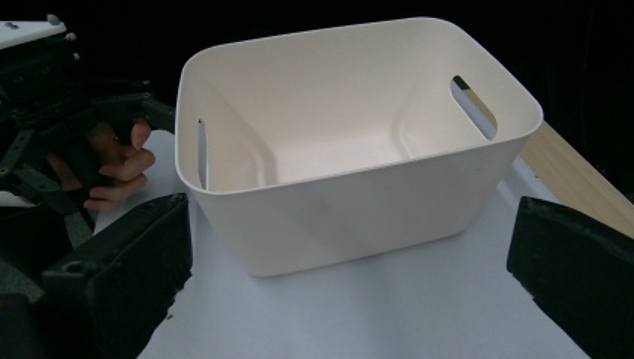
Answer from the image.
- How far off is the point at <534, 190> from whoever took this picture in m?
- 0.371 m
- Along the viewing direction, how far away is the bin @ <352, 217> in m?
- 0.248 m
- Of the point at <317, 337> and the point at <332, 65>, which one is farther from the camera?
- the point at <332, 65>
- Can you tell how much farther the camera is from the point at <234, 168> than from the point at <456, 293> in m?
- 0.068 m
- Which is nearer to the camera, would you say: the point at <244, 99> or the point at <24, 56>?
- the point at <24, 56>
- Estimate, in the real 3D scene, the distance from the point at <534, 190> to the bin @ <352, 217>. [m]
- 0.256 m
